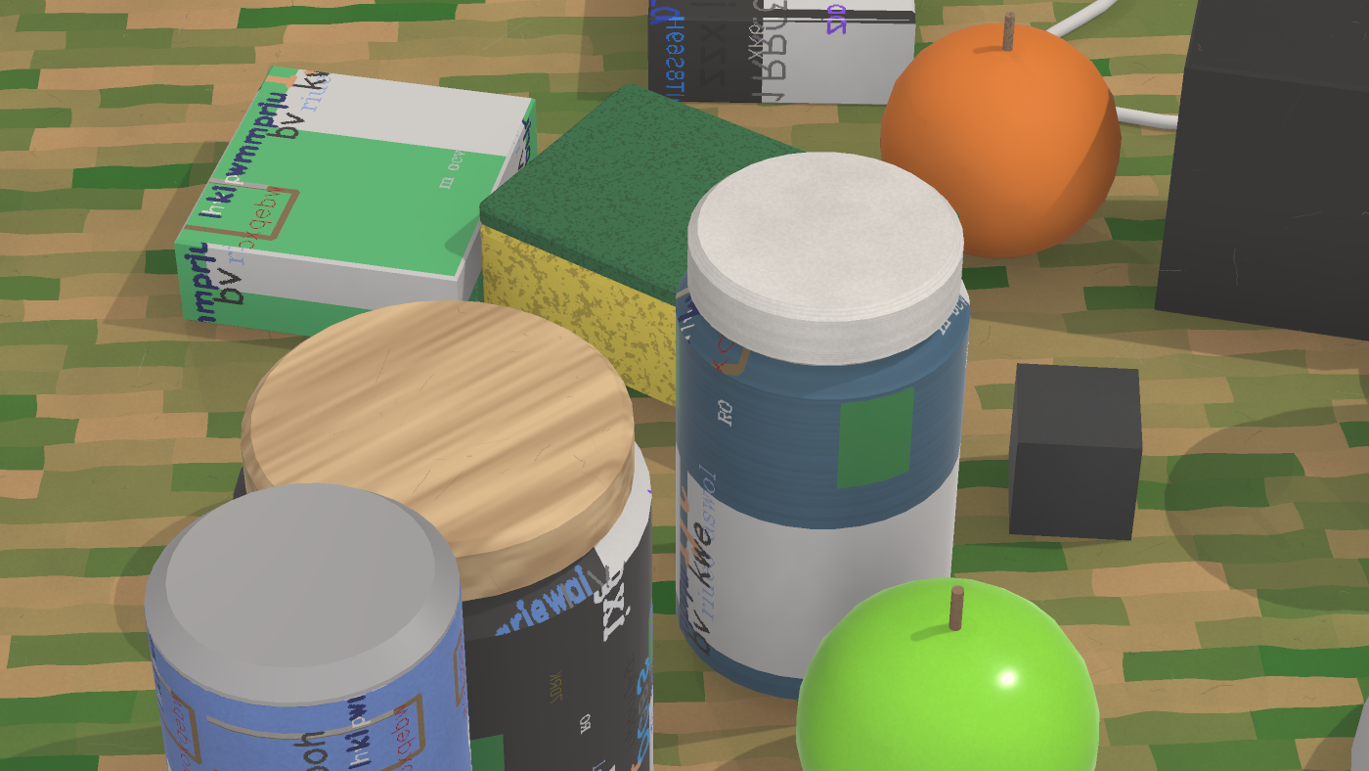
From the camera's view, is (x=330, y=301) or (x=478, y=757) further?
(x=330, y=301)

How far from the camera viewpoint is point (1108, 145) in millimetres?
792

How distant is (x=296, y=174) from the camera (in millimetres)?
801

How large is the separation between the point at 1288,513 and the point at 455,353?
231mm

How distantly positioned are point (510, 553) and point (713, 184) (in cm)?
22.3

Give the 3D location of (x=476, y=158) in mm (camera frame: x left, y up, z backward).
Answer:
(53, 58, -806)

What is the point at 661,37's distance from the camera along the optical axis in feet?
2.807

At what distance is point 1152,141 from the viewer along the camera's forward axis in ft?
2.809

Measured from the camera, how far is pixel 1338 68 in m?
0.751

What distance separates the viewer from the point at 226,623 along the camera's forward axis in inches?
20.56

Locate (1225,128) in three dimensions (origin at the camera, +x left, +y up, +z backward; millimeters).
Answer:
(-130, 62, -760)

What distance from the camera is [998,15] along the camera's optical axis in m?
0.903

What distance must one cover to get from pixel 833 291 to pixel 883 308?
11 mm

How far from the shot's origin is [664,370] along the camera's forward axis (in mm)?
763

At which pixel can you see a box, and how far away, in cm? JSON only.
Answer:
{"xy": [348, 201], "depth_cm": 79.2}

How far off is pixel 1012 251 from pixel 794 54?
97mm

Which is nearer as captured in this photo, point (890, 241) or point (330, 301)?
point (890, 241)

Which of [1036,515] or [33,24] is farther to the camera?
[33,24]
